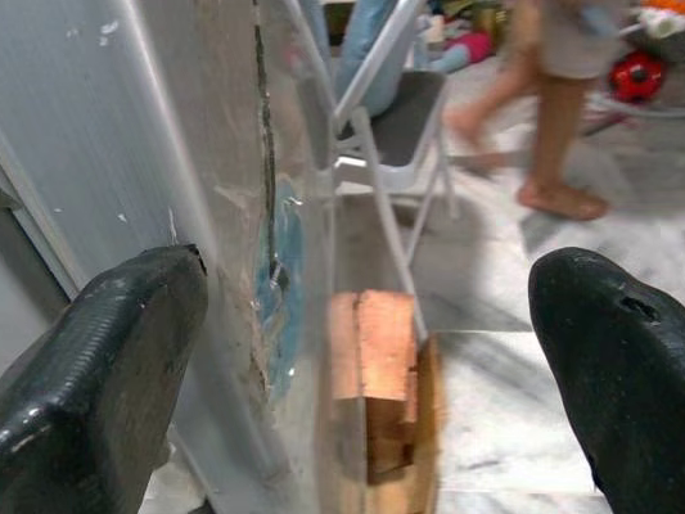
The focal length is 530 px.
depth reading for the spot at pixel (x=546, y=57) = 1024 mm
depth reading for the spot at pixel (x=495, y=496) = 832 mm
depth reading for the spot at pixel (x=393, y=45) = 700 mm
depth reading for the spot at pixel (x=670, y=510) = 66 mm
